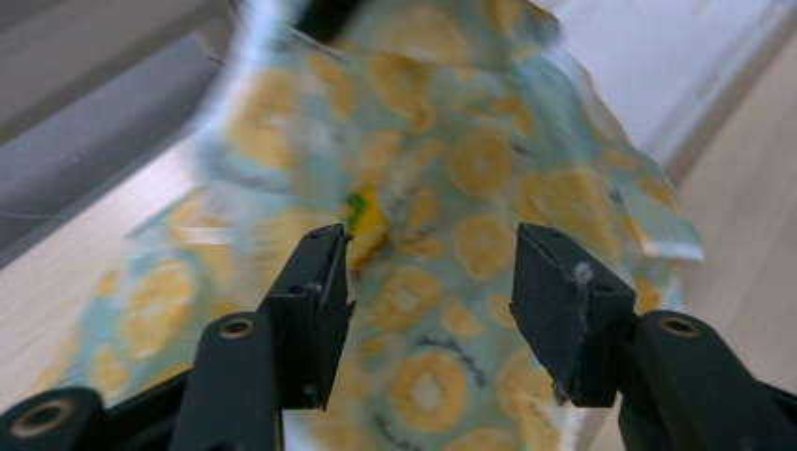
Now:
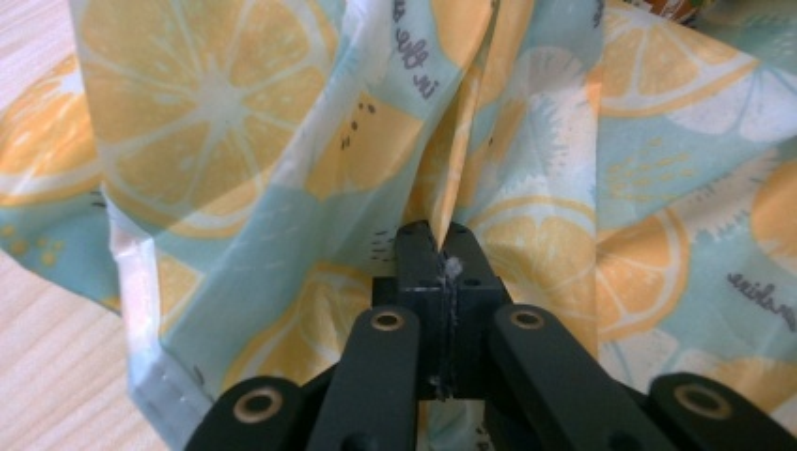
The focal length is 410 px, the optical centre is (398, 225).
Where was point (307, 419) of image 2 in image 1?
on the gripper
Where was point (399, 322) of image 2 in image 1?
on the gripper
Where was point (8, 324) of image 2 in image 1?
out of view
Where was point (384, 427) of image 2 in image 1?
on the gripper
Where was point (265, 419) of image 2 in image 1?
on the gripper
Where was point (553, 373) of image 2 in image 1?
on the gripper
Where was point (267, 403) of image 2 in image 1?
on the gripper
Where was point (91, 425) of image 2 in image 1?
out of view
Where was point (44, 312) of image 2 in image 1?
out of view
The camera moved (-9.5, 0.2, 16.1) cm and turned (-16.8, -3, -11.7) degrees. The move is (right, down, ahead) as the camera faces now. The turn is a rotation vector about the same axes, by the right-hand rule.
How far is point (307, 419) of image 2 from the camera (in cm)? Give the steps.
In image 1: it moves with the camera, so can't triangulate
Depth by eye ≈ 5.8 cm
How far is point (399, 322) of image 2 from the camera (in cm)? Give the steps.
In image 1: it moves with the camera, so can't triangulate
Depth by eye ≈ 7.2 cm
